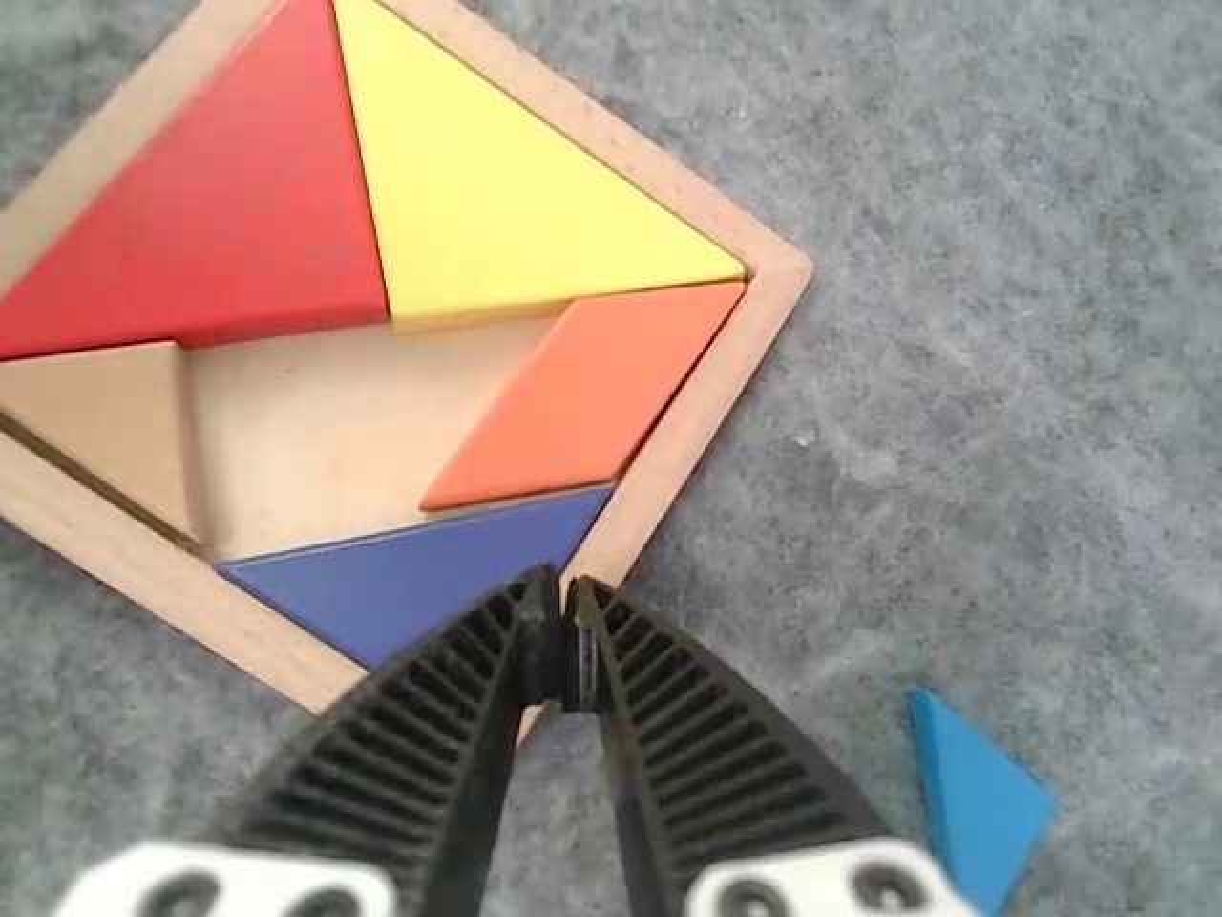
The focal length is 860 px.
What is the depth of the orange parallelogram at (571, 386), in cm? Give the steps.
Physical size ~ 2.6 cm
Opposite edges: (530, 357), (643, 439)
Apparent size = sqrt((643 - 530)**2 + (439 - 357)**2) = 140 px
Depth = focal length * physical size / apparent size = 860 * 2.6 / 140 = 16.0 cm
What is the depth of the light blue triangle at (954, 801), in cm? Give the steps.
Physical size ~ 2.2 cm
Opposite edges: (927, 834), (999, 749)
Apparent size = sqrt((999 - 927)**2 + (834 - 749)**2) = 111 px
Depth = focal length * physical size / apparent size = 860 * 2.2 / 111 = 17.0 cm
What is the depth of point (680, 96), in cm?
18.6
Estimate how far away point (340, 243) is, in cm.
15.4
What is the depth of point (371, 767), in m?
0.089
